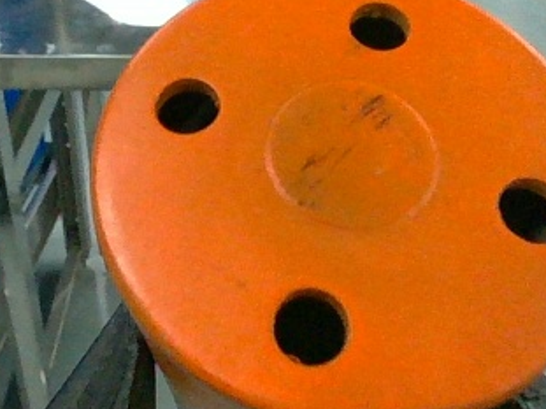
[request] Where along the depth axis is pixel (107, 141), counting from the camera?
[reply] Around 2.6in.
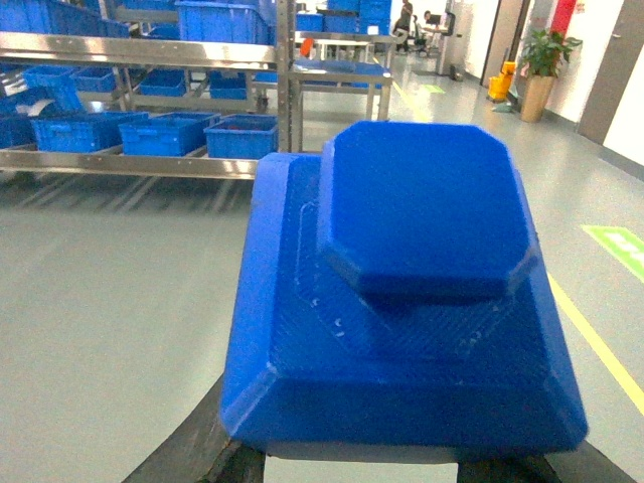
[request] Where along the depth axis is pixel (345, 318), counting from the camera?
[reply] Around 2.4in.
